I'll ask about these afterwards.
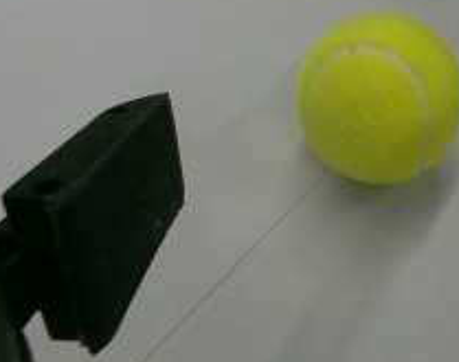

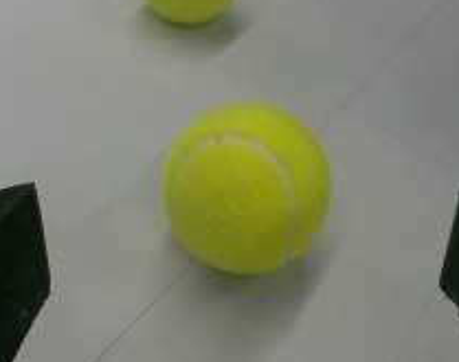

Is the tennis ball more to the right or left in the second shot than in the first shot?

left

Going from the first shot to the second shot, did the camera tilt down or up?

up

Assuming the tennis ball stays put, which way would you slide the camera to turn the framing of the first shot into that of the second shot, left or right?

right

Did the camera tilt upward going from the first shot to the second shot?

yes

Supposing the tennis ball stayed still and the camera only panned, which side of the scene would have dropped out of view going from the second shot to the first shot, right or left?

right

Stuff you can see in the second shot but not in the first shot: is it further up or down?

up

